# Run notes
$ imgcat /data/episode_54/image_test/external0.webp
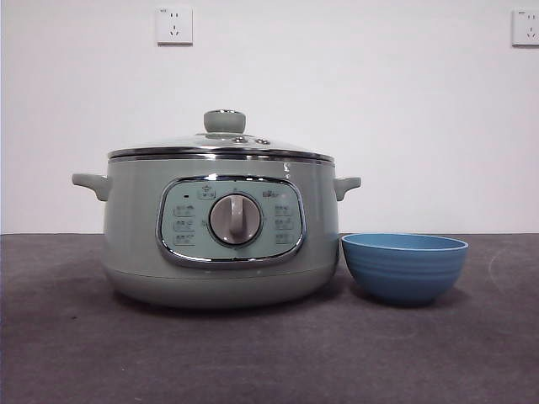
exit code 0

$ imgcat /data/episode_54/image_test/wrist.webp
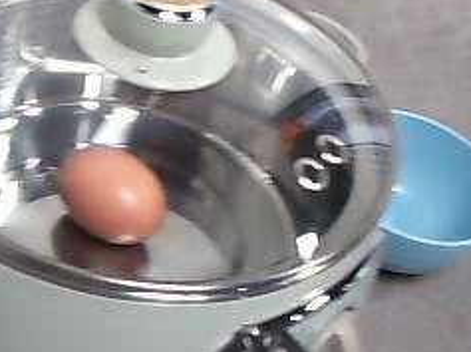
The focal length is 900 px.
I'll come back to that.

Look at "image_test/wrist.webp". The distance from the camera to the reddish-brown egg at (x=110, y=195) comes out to 0.428 metres.
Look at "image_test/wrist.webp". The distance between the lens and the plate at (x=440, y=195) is 0.581 metres.
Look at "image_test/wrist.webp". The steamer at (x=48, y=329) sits 0.330 metres from the camera.
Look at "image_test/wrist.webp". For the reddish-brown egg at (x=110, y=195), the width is 0.056 metres.
